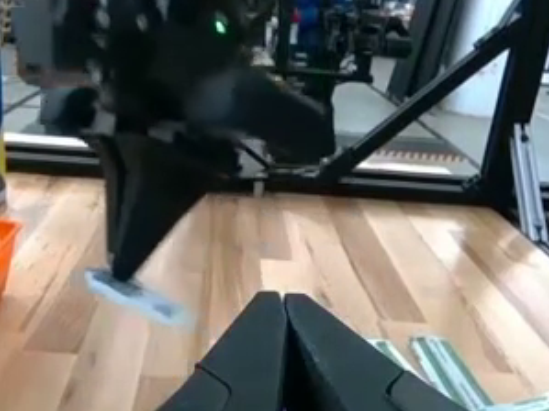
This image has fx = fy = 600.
Need the closer of the point at [537, 255] and the point at [100, 410] to the camera.
The point at [100, 410].
Depth estimate for the point at [265, 105], please.
0.256 meters.
the depth at the point at [257, 230]?
0.646 meters.
